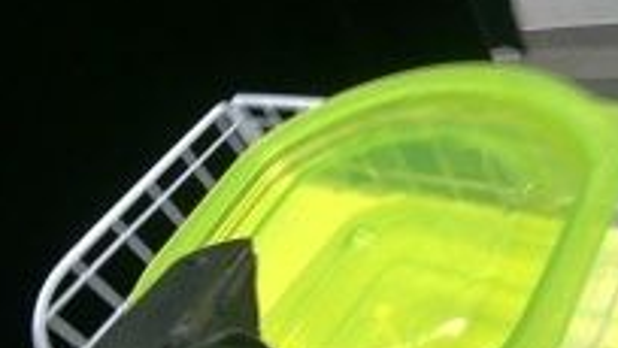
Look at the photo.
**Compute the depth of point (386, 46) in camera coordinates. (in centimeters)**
149.9

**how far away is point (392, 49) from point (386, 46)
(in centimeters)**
1.6

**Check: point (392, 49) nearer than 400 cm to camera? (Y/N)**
Y

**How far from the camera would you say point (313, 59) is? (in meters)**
1.441

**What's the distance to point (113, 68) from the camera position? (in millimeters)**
1195

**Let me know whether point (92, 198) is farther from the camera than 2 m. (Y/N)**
N

